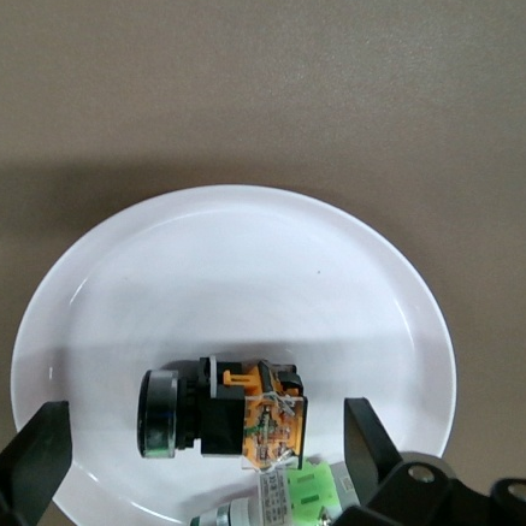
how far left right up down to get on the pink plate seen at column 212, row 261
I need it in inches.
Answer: 0.0 inches right, 1.8 inches up
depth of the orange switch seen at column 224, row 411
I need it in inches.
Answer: 7.0 inches
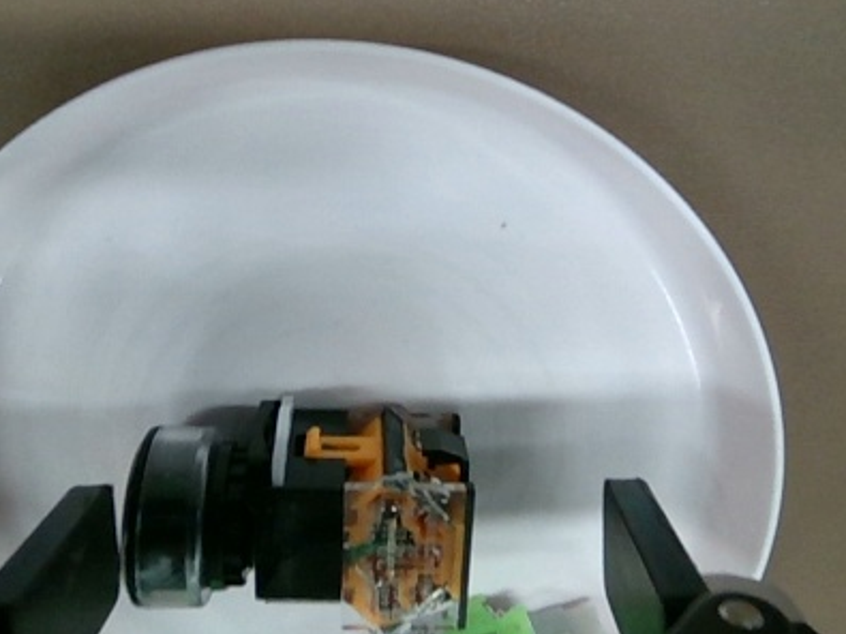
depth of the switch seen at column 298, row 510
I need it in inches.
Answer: 6.0 inches
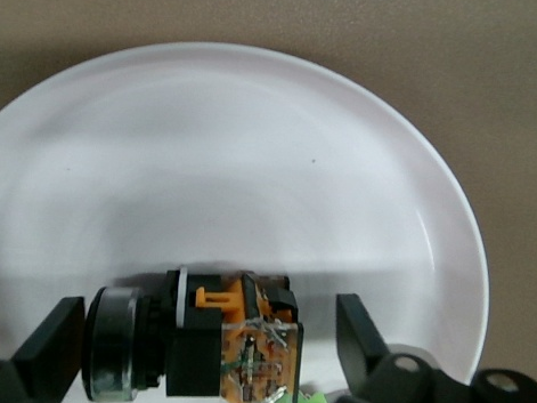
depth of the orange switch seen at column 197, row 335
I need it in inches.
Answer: 5.1 inches
